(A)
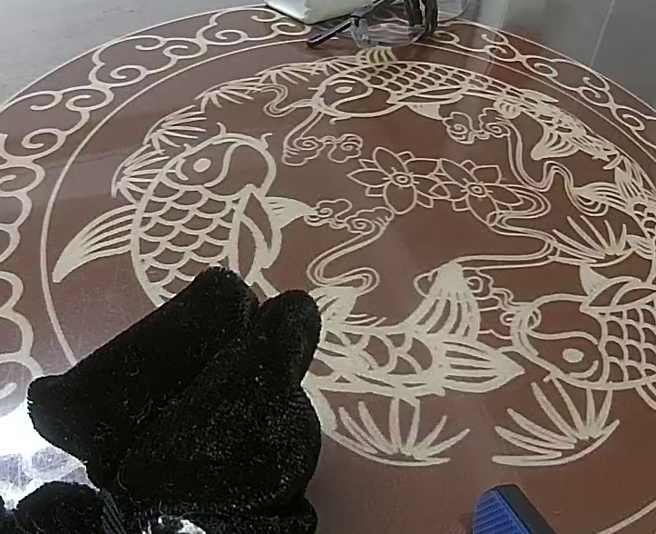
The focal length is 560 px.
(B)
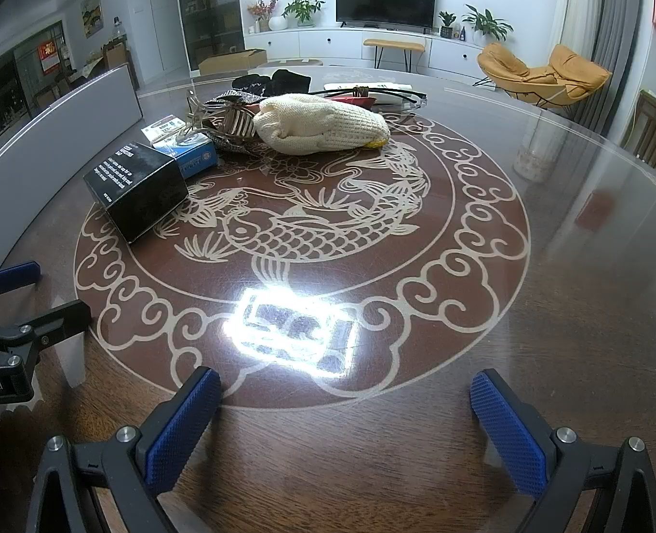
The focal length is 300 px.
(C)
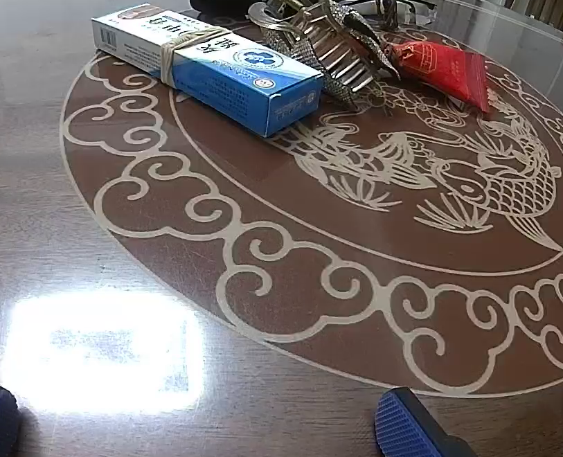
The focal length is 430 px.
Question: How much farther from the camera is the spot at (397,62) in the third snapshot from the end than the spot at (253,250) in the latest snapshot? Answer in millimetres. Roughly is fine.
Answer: 102 mm.

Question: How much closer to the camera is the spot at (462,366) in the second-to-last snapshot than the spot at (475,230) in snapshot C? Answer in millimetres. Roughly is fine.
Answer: 63 mm.

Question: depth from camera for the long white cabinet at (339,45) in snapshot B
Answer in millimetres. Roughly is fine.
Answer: 2177 mm.

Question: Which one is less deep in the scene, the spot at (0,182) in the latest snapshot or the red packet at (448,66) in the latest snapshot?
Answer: The spot at (0,182) in the latest snapshot.

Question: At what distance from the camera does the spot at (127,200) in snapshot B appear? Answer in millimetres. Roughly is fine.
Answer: 151 mm.

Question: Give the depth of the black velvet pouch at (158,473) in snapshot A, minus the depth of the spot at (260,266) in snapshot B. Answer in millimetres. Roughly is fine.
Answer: -66 mm.

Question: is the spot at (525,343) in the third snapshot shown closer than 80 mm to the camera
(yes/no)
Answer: No.

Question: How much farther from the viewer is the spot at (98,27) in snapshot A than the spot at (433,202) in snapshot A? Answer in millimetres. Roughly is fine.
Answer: 72 mm.

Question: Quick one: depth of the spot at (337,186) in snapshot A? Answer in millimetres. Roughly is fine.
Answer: 180 mm.

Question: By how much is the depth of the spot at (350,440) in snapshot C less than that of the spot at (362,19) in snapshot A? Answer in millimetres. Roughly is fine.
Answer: 165 mm.

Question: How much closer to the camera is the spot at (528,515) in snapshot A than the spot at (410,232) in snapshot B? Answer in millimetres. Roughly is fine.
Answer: 66 mm.

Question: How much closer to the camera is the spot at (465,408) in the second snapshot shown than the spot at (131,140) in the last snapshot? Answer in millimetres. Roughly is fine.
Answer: 78 mm.

